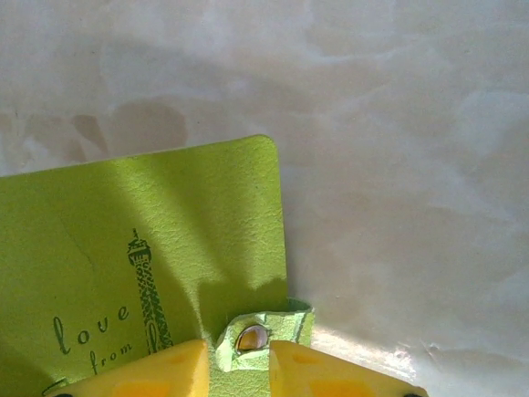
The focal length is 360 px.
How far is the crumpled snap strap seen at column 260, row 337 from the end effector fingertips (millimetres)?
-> 8 mm
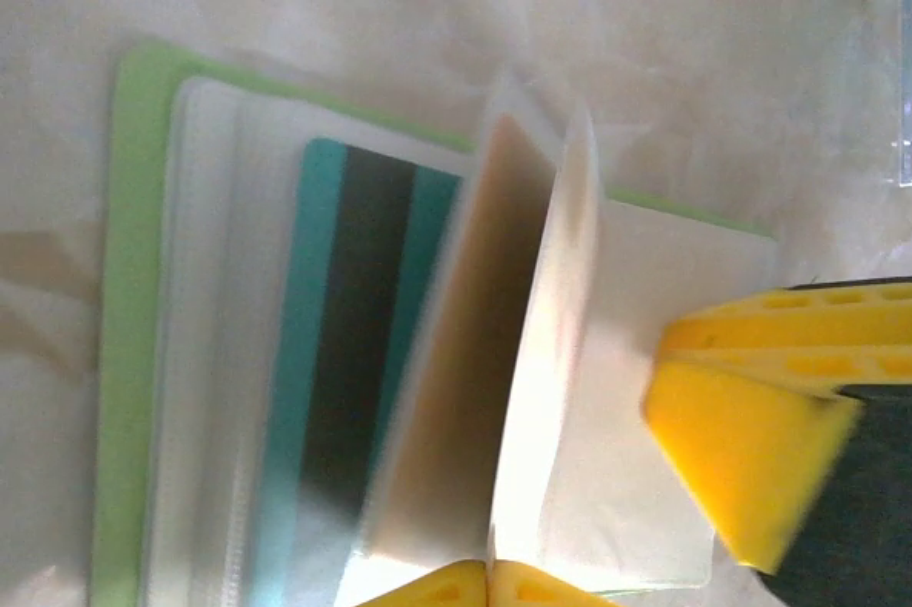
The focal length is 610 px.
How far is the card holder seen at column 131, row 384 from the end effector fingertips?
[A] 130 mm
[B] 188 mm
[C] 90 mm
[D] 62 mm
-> D
